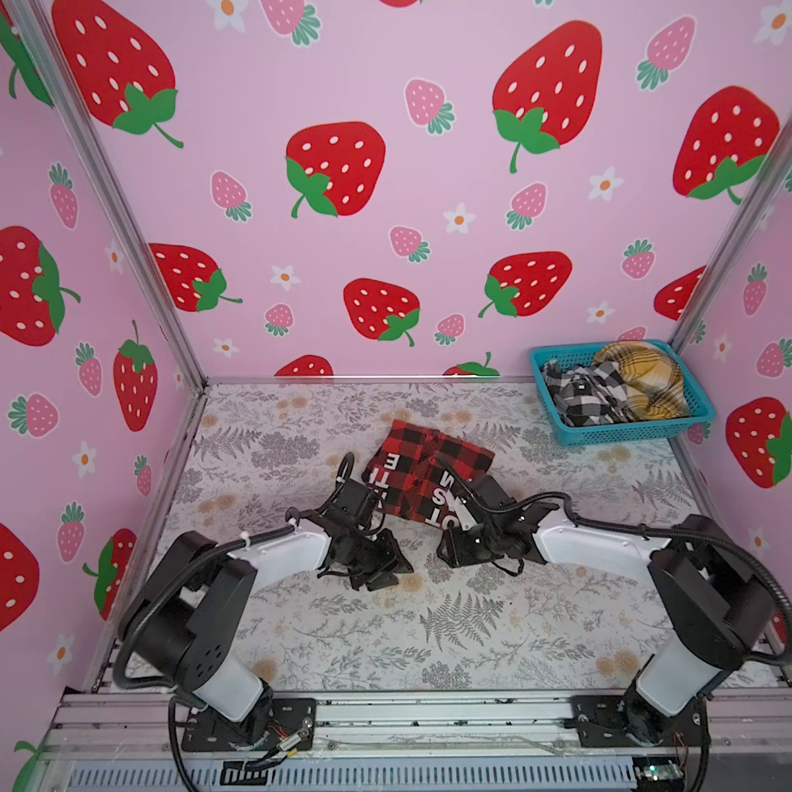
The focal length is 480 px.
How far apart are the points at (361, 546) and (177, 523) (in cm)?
44.0
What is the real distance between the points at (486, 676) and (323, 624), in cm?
29.3
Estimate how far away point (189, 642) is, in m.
0.449
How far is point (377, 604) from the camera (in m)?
0.876
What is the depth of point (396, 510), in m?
0.967
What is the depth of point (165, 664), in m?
0.450
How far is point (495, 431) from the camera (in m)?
1.132
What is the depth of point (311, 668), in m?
0.811
